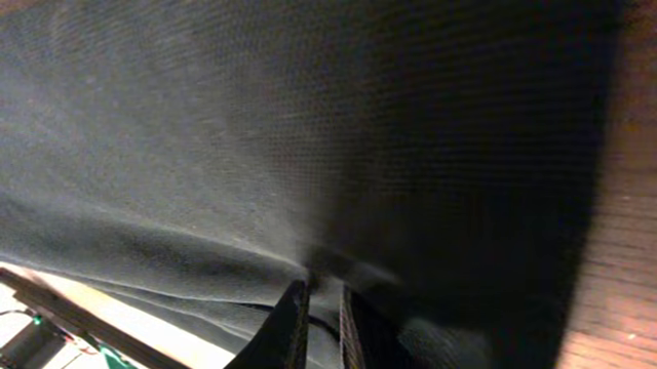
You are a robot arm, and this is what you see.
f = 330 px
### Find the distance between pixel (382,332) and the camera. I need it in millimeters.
63 mm

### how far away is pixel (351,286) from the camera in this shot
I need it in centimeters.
9.5 cm

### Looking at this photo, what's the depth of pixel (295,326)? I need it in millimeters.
66 mm

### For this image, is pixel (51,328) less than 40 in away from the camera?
Yes

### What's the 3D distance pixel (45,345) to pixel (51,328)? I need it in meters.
0.023 m

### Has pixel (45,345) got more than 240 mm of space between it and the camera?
Yes

